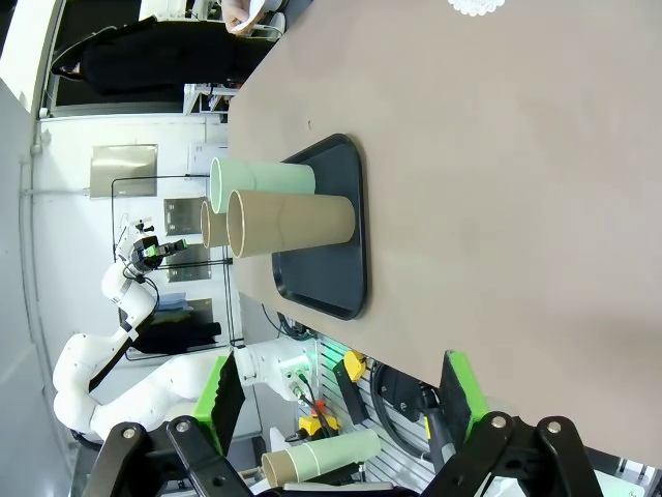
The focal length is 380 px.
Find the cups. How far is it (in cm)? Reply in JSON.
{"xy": [295, 223], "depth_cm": 45.4}
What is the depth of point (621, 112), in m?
0.193
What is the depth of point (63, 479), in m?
2.769
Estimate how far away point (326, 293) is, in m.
0.592
